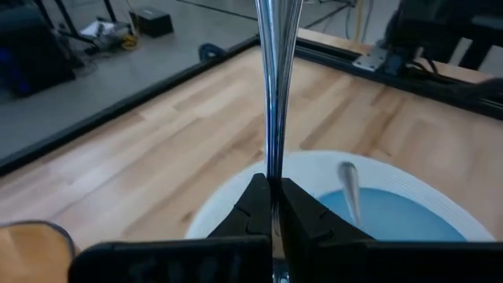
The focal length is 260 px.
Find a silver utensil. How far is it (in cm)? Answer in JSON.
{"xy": [346, 170], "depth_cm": 27.0}
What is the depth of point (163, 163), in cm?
39.9
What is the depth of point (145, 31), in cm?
303.2
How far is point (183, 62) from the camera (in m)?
2.530
